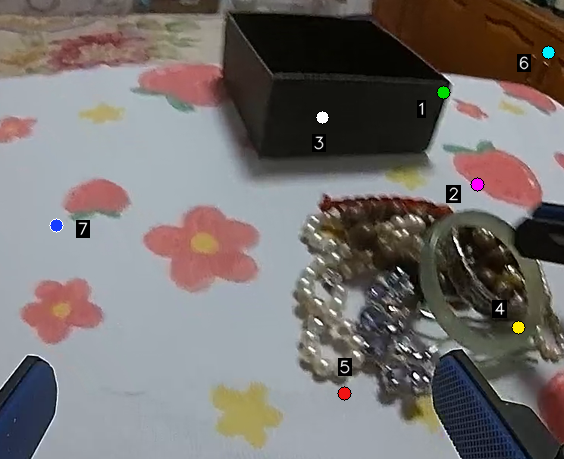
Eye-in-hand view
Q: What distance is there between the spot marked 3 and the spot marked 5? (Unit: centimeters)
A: 16.5
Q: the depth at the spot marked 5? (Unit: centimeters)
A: 17.7
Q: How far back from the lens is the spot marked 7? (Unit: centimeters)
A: 21.9
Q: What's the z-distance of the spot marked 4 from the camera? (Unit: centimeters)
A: 20.1
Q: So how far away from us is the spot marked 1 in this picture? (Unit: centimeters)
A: 28.9
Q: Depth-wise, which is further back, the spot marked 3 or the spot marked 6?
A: spot marked 6
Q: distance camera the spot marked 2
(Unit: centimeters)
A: 30.8
